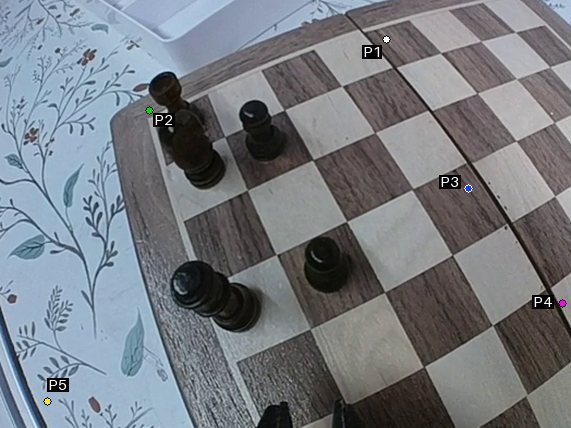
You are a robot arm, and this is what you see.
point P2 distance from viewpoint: 0.180 m.
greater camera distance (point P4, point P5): Point P5.
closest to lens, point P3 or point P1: Point P3.
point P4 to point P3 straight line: 0.061 m.
